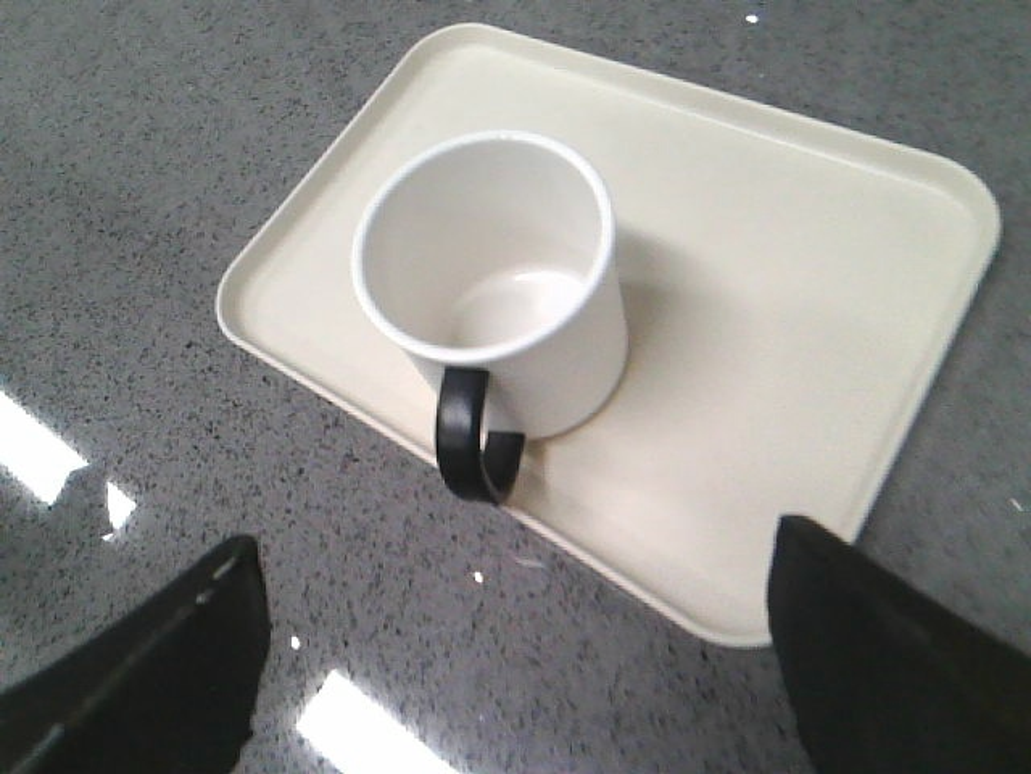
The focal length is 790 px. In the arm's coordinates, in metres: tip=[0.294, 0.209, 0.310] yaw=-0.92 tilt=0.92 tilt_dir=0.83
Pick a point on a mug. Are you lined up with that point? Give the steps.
Mug: pixel (485, 266)
Spot straight below the gripper: (663, 736)
Offset right in the picture: about -0.053 m
Offset up in the picture: about 0.189 m
Picture right, in the arm's axes = (cos(yaw), sin(yaw)) = (cos(-0.92), sin(-0.92)) = (0.606, -0.796)
Picture up, in the arm's axes = (-sin(yaw), cos(yaw)) = (0.796, 0.606)
Move = offset right * picture right + offset up * picture up = -0.053 * (0.606, -0.796) + 0.189 * (0.796, 0.606) = (0.118, 0.157) m
Target = tip + move = (0.294, 0.209) + (0.118, 0.157) = (0.412, 0.366) m
Length of the move = sqrt(0.118^2 + 0.157^2) = 0.196 m
Lined up (within 0.02 m)? 0.196 >= 0.02, so no
